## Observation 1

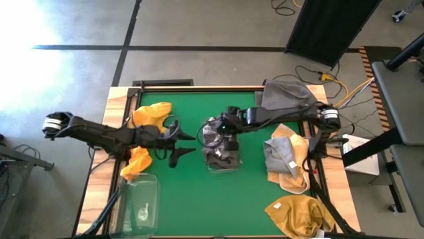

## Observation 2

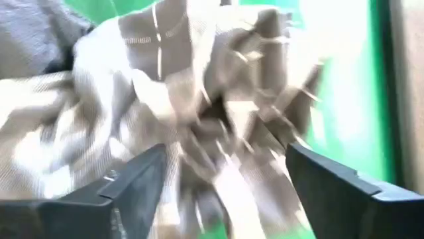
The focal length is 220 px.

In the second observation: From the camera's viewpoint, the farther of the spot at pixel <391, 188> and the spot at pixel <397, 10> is the spot at pixel <397, 10>.
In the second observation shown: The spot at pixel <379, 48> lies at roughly 0.29 m from the camera.
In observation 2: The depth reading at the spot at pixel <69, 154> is 0.12 m.
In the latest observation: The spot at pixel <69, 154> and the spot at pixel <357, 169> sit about 0.32 m from each other.
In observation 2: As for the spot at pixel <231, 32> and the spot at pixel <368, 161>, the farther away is the spot at pixel <368, 161>.
